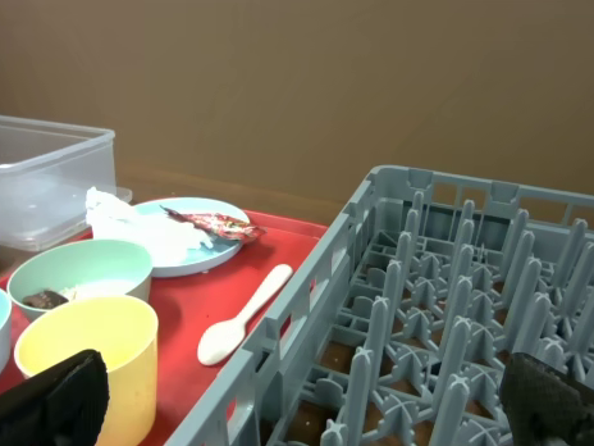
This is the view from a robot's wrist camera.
The distance from the camera to the point at <208, 405> is 7.6 in.
Of the point at <540, 300> and the point at <426, 195>, the one farther from the camera is the point at <426, 195>.
The estimated distance from the point at <424, 103> to the point at <191, 405> is 18.4 in.
Checking the point at <424, 103> against the point at <191, 405>, the one with less depth is the point at <191, 405>.
